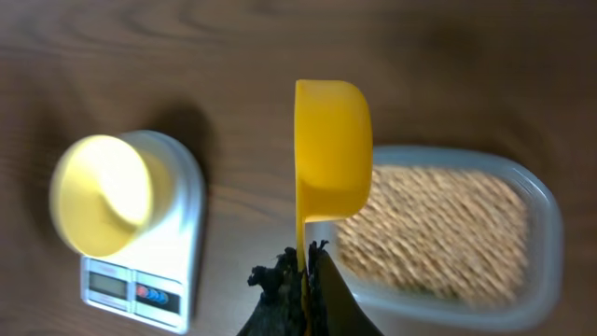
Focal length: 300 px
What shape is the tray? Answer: Rectangular with rounded corners.
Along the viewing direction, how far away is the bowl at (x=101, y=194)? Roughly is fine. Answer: 33 centimeters
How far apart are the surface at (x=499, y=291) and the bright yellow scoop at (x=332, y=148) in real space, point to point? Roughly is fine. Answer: 20 centimeters
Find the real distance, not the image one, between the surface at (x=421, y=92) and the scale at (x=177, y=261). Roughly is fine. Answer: 31 centimeters
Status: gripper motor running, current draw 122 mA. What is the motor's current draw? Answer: The motor's current draw is 122 mA.
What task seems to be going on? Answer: A scoop seems to be used to move grains into a cup on a scale for weighing.
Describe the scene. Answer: A yellow scoop is held by a dark gripper over a brown wooden surface. On the left, a yellow cup sits on a small scale, and on the right is a grey tray of pale tan grains. The background is slightly blurry.
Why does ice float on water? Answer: Ice floats because it is less dense than liquid water.
